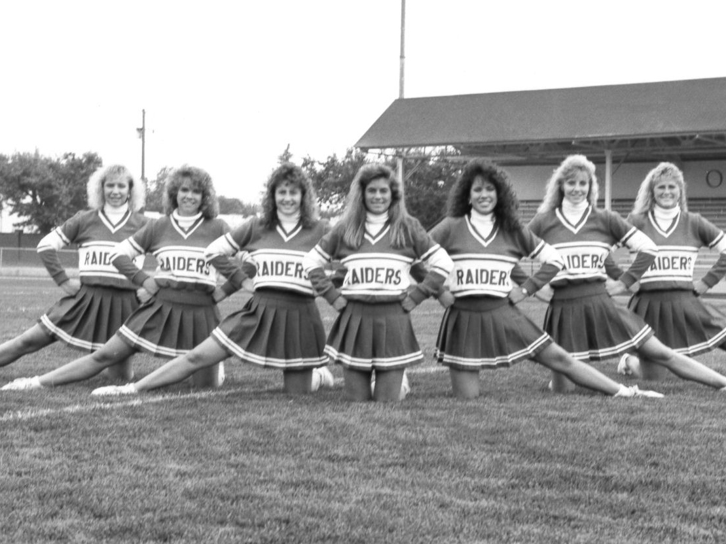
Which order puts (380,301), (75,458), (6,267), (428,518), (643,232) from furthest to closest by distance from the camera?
(6,267)
(643,232)
(380,301)
(75,458)
(428,518)

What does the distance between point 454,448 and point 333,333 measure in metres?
1.76

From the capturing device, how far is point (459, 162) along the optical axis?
41891 mm

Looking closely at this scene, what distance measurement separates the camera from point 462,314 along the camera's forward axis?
6.83m

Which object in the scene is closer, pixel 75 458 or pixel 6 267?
pixel 75 458

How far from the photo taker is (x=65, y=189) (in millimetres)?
55462

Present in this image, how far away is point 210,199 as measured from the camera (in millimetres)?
7261

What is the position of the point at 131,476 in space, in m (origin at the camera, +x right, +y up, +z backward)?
(-0.92, -0.81, -4.56)

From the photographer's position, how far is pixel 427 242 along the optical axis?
260 inches

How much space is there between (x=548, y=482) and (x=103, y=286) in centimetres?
398

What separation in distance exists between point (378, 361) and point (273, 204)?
116 cm

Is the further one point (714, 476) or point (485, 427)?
point (485, 427)

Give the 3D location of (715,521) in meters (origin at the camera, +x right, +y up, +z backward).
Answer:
(1.22, -0.86, -3.93)

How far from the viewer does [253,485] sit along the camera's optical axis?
4.42 meters

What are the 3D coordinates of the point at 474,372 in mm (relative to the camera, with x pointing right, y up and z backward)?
(673, -604, -6850)

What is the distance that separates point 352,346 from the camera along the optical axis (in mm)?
6611

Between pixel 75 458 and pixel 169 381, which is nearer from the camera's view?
pixel 75 458

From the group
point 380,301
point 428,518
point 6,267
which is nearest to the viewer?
point 428,518

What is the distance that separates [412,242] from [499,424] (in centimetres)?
129

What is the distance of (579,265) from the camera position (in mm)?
7177

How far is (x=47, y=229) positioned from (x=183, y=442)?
5187cm

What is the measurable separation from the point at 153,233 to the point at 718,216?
30.4 m

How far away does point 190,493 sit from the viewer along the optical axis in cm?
429
